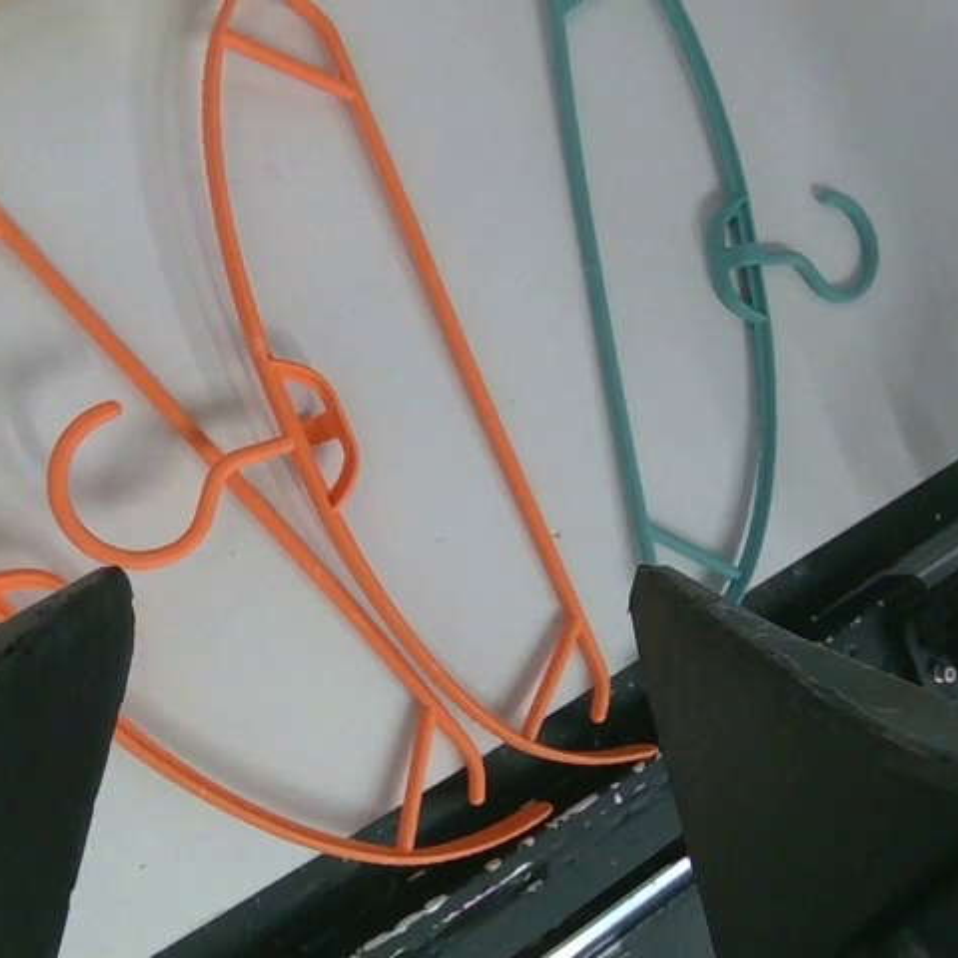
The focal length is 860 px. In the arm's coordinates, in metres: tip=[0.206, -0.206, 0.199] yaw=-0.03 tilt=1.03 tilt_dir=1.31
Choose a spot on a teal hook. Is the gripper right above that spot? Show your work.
Teal hook: at (737, 258)
Going straight down, the gripper lands at: (209, 580)
Gap right in the image: about 0.253 m
Gap up in the image: about 0.155 m
Image right, in the arm's axes = (cos(yaw), sin(yaw)) = (cos(-0.03), sin(-0.03)) = (1.000, -0.030)
Image up, in the arm's axes = (-sin(yaw), cos(yaw)) = (0.030, 1.000)
Move = gap right * image right + gap up * image up = 0.253 * (1.000, -0.030) + 0.155 * (0.030, 1.000) = (0.258, 0.147) m
Goal = tip + move = (0.206, -0.206) + (0.258, 0.147) = (0.464, -0.059) m
Length of the move = sqrt(0.258^2 + 0.147^2) = 0.297 m
Lined up (within 0.02 m)? 0.297 >= 0.02, so no
